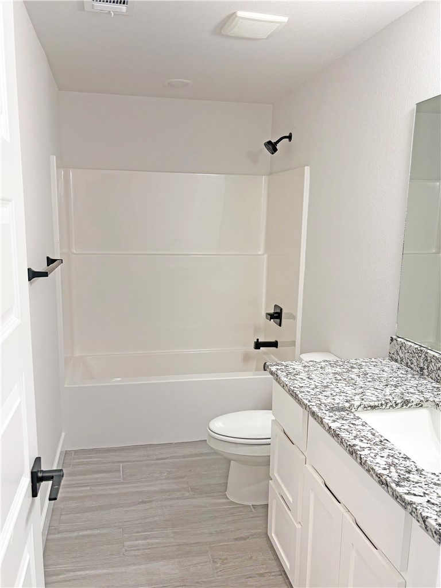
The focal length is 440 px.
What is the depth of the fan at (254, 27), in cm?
202.5
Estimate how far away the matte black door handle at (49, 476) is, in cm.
98.9
